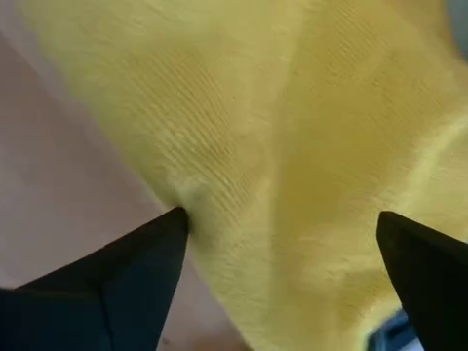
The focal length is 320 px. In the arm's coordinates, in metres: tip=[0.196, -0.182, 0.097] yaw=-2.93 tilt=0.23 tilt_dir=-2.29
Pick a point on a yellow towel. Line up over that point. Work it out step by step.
Yellow towel: pixel (314, 156)
Where the gripper would land: (240, 164)
Offset right in the picture ≈ 0.022 m
Offset up in the picture ≈ 0.019 m
Picture right, in the arm's axes = (cos(yaw), sin(yaw)) = (cos(-2.93), sin(-2.93)) = (-0.978, -0.210)
Picture up, in the arm's axes = (-sin(yaw), cos(yaw)) = (0.210, -0.978)
Move = offset right × picture right + offset up × picture up = 0.022 × (-0.978, -0.210) + 0.019 × (0.210, -0.978) = (-0.018, -0.023) m
Target = tip + move = (0.196, -0.182) + (-0.018, -0.023) = (0.178, -0.205) m
Length of the move = √((-0.018)² + (-0.023)²) = 0.029 m
Already lined up (within 0.02 m)? 0.029 ≥ 0.02, so no
